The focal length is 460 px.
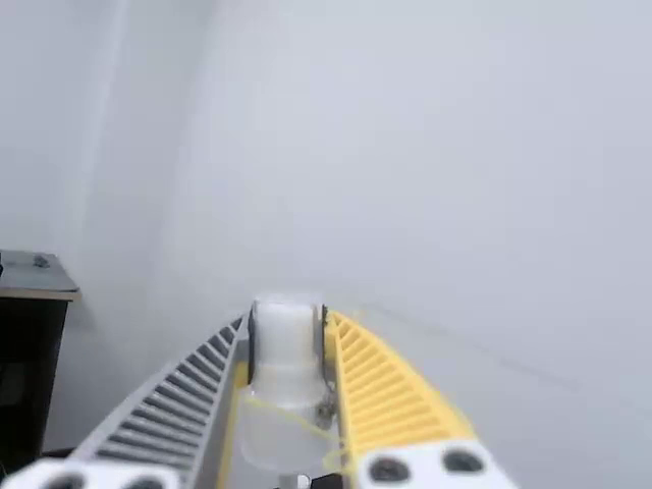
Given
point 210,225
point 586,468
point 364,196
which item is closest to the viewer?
point 586,468

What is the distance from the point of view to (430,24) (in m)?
0.626

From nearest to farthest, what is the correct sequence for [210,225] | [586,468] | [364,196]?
[586,468] < [364,196] < [210,225]

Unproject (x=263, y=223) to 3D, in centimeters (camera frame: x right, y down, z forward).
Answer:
(-8.6, -2.5, 79.2)

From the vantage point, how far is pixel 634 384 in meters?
0.464

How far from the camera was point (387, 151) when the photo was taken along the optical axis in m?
0.647

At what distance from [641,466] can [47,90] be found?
1236 millimetres

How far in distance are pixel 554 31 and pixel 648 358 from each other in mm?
365

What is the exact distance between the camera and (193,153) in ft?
3.049

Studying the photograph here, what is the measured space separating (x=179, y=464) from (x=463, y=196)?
1.774 ft

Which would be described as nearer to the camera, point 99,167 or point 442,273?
point 442,273

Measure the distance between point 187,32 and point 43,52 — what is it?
0.341 m

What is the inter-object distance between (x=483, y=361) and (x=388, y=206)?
0.758 ft

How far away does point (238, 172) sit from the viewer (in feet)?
2.758

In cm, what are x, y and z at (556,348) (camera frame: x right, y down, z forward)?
(26.3, 12.0, 50.3)

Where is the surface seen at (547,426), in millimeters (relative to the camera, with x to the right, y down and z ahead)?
(255, 205, 507)

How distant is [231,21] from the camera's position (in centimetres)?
87.9

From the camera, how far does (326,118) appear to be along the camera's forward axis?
0.722m

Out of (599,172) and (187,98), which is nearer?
(599,172)

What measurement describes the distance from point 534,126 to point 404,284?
24.4cm

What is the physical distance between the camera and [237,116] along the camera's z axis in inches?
33.49

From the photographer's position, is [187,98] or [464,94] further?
[187,98]

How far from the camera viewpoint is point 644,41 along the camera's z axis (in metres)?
0.472
